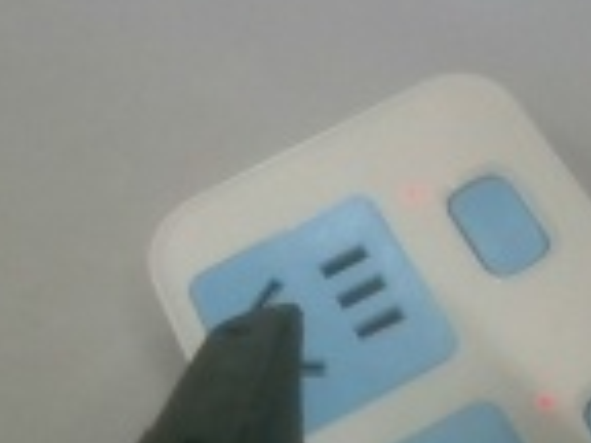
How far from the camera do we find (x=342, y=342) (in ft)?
0.461

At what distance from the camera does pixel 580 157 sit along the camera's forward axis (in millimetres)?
181

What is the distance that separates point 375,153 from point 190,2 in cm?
8.4

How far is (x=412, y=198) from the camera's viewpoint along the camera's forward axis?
0.496 ft

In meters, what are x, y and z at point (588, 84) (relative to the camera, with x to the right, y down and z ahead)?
(0.063, -0.029, 0.189)

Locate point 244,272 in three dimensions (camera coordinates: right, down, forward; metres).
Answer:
(-0.008, 0.009, 0.150)

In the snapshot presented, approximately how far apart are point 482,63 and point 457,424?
94 millimetres

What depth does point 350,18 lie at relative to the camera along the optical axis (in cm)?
21.0

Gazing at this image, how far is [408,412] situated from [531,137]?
54mm

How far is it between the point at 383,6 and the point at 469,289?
9.1cm

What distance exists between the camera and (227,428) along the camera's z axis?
0.246 feet

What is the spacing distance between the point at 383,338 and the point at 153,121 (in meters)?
0.090

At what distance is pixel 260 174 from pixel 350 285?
2.8 centimetres

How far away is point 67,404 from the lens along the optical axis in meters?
0.178

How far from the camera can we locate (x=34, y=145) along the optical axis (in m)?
0.210

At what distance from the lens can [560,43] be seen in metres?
0.195

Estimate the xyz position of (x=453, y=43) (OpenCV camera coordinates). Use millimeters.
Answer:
(36, -39, 201)

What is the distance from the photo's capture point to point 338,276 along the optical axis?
14.6 cm
